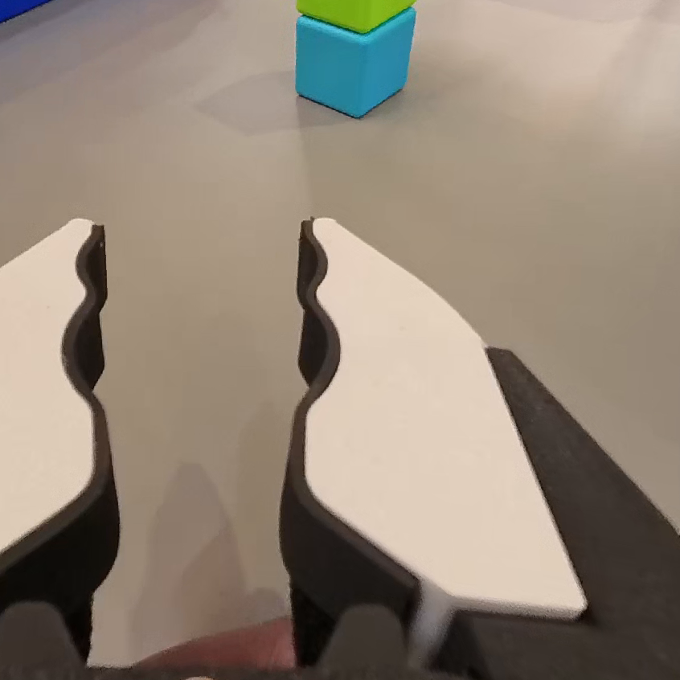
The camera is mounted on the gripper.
What depth would a depth sensor at the camera report for the surface at x=342, y=2 in millimeters? Just the number.
277
camera to the grey tabletop at pixel x=604, y=213 distance pls
(Unit: millimeters) Just the number.
280
Checking: how far is the surface at x=575, y=254 from my camera right now in millimeters? Just the number.
264
Of the surface at x=163, y=144 and the surface at x=628, y=369, which has the smaller depth?
surface at x=628, y=369
Check whether the distance from the camera to the surface at x=462, y=283 is below 100 mm. Answer yes or no.
no
Compute the norm of the vector from the surface at x=192, y=79 to the grey tabletop at pixel x=604, y=213. (Unit: millimeters) Just the number.
211
